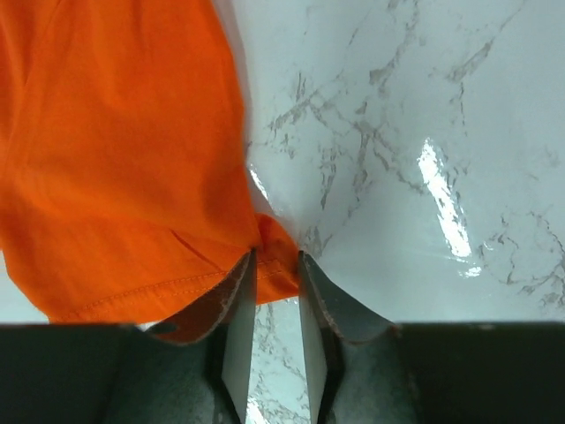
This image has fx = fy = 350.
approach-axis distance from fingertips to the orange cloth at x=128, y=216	2.3 centimeters
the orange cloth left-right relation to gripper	Left
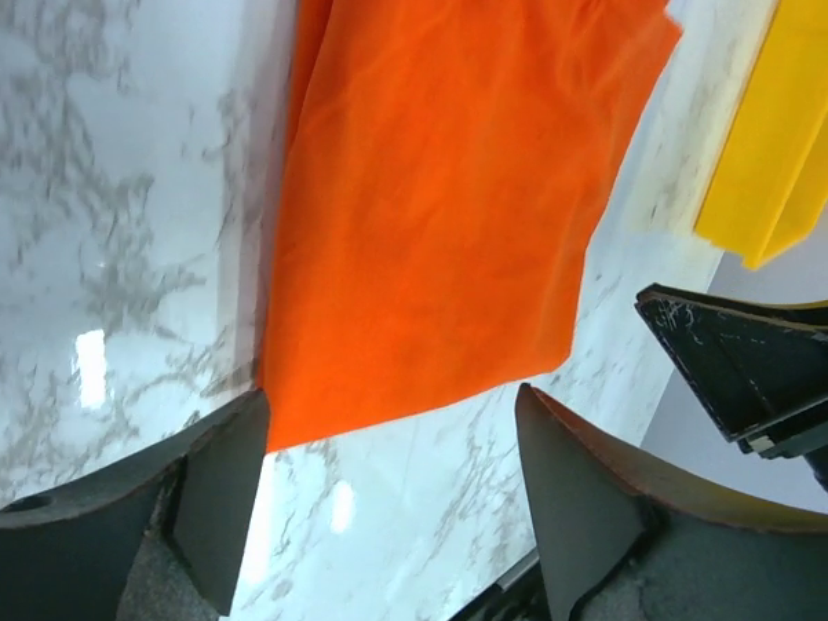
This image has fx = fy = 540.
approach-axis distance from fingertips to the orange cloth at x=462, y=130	9.5 centimeters
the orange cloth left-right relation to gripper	Right
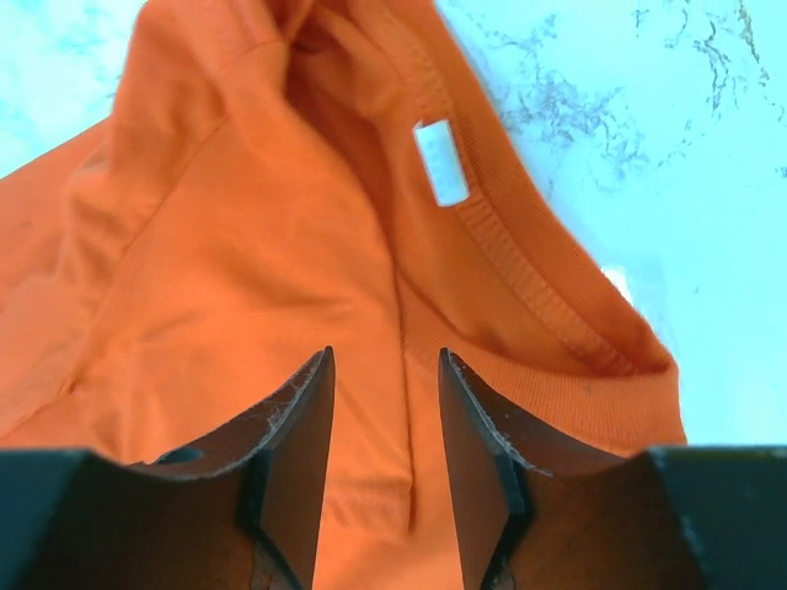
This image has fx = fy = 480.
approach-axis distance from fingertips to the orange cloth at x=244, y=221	6.8 centimeters
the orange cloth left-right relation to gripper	Left
